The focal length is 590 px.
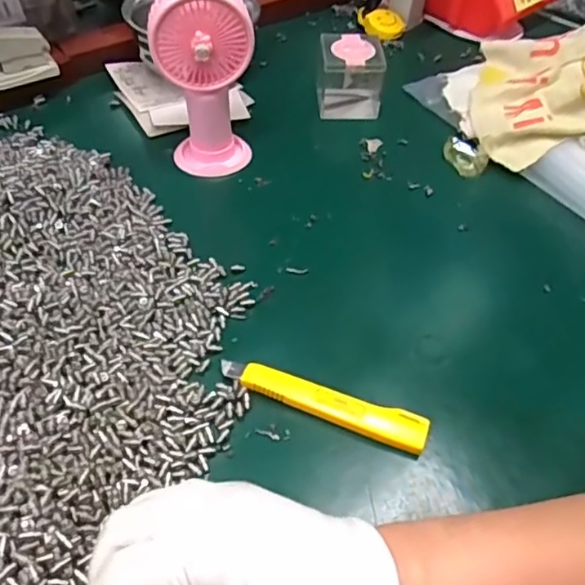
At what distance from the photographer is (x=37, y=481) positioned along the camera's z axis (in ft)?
0.987

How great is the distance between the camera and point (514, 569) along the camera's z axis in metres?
0.244

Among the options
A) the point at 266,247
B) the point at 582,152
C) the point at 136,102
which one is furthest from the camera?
the point at 136,102

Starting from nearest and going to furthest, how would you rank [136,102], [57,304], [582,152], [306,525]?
[306,525] < [57,304] < [582,152] < [136,102]

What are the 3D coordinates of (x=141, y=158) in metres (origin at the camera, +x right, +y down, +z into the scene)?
(-0.131, -0.116, 0.511)

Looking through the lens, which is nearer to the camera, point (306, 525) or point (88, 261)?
point (306, 525)

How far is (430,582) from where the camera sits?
0.232m

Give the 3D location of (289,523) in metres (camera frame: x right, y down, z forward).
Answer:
(-0.001, 0.092, 0.236)

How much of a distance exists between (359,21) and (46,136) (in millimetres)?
378

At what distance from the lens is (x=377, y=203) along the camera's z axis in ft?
1.599

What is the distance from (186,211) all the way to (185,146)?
79 millimetres

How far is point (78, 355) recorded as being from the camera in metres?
0.368

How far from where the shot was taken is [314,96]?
585 mm

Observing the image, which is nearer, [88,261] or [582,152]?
[88,261]

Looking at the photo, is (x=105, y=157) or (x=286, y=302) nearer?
(x=286, y=302)

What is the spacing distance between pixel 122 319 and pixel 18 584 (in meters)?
0.170

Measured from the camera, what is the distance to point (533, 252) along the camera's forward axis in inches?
18.13

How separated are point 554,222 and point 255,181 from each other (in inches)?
9.49

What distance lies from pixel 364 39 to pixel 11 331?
1.313 ft

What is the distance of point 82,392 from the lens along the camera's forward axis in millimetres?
345

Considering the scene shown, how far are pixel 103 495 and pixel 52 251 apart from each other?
0.198 m

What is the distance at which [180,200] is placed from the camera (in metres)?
0.478

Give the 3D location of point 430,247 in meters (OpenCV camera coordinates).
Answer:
(0.108, -0.035, 0.466)
